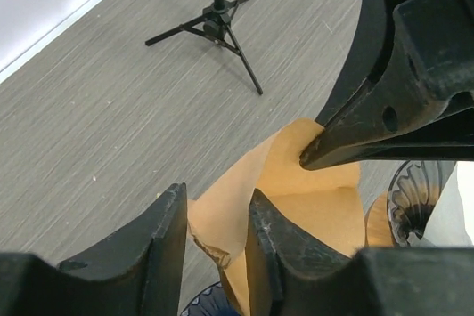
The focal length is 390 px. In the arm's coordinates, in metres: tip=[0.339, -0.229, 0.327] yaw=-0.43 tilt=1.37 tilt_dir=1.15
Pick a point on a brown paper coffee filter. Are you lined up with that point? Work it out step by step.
Brown paper coffee filter: pixel (313, 196)
Going straight down, the gripper lands at: (214, 201)
Offset right in the picture ≈ 0.046 m
Offset up in the picture ≈ 0.012 m
Picture right, in the arm's axes = (cos(yaw), sin(yaw)) = (cos(-0.43), sin(-0.43)) = (0.909, -0.417)
Picture up, in the arm's axes = (-sin(yaw), cos(yaw)) = (0.417, 0.909)
Move = offset right * picture right + offset up * picture up = 0.046 * (0.909, -0.417) + 0.012 * (0.417, 0.909) = (0.047, -0.008) m
Goal = tip + move = (0.339, -0.229) + (0.047, -0.008) = (0.386, -0.237) m
Distance to move = sqrt(0.047^2 + (-0.008)^2) = 0.048 m
Lined up (within 0.02 m)? 0.048 >= 0.02, so no
